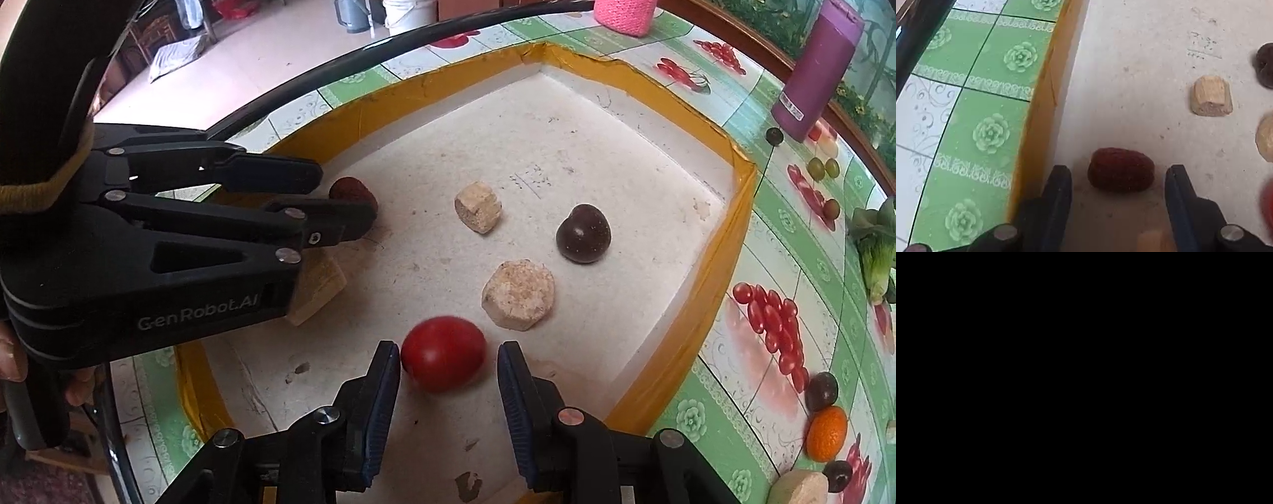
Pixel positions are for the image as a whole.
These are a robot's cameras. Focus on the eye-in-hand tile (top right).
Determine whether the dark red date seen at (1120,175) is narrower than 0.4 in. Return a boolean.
false

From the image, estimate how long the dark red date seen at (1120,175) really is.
3 cm

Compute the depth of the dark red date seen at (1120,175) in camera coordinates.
13 cm

